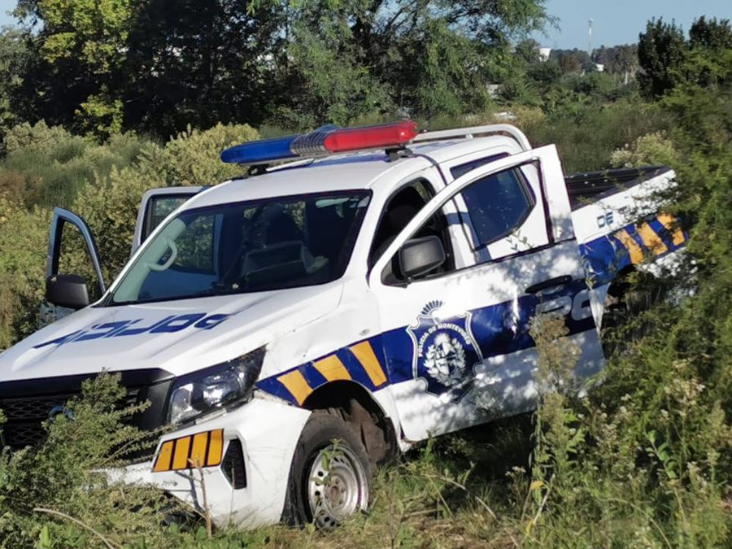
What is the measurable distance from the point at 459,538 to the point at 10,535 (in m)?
1.87

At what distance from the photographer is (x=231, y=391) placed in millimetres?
4877

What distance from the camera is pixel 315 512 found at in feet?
16.5

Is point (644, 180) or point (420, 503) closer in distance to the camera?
point (420, 503)

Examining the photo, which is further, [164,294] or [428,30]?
[428,30]

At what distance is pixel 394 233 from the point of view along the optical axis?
6.17 meters

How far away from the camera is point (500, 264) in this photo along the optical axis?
6162mm

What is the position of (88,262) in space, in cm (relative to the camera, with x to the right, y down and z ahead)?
(-272, -12, 1102)

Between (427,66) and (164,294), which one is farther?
(427,66)

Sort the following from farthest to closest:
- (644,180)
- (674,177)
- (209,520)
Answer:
(644,180), (674,177), (209,520)

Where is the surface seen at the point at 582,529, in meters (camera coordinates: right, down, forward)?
(0.82, 0.96, 4.27)

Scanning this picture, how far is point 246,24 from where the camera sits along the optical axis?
149 ft

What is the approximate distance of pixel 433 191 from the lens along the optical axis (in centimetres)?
654

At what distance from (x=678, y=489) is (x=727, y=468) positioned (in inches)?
28.5

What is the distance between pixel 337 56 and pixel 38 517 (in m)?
32.1

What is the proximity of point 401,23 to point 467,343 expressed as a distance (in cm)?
3140

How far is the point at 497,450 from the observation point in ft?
19.6

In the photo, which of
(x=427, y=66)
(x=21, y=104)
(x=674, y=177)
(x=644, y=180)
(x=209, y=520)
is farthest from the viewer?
(x=21, y=104)

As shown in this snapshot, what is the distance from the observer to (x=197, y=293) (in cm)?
599

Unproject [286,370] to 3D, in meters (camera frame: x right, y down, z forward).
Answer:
(-0.36, 0.43, 5.06)

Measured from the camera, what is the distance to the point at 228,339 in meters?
4.98

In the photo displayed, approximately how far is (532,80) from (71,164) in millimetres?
23903

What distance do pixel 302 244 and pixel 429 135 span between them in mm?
1771
